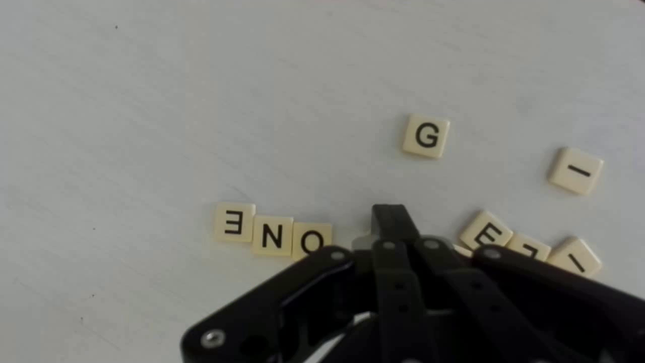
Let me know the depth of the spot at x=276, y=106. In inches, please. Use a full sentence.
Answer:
The range from the camera to the spot at x=276, y=106 is 7.0 in.
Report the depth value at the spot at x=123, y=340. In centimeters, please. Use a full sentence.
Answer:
Seen from the camera, the spot at x=123, y=340 lies at a depth of 18.6 cm.
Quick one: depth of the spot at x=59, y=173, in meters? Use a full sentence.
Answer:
From the lens, the spot at x=59, y=173 is about 0.183 m away.
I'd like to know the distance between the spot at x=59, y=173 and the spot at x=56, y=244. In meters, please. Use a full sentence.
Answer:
The direct distance between the spot at x=59, y=173 and the spot at x=56, y=244 works out to 0.036 m.
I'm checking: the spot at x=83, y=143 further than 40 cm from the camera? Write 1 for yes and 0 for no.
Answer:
0
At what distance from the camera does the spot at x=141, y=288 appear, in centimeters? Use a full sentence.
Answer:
Looking through the camera, the spot at x=141, y=288 is about 18.4 cm away.
